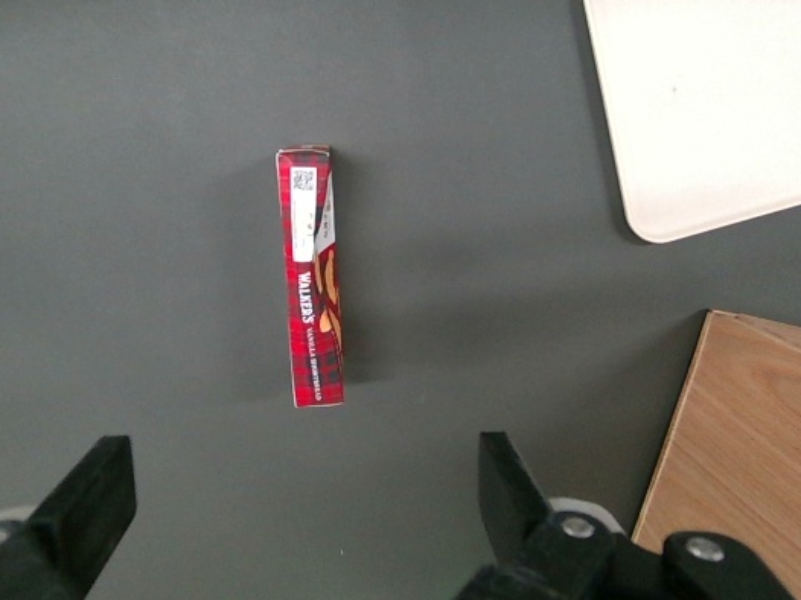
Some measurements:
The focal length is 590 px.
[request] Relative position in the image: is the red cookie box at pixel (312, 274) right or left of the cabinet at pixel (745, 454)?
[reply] left
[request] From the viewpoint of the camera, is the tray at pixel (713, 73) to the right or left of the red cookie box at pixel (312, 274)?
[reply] right
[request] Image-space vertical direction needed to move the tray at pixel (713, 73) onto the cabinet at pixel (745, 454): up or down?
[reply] down
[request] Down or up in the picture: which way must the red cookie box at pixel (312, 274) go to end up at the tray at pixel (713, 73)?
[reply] up
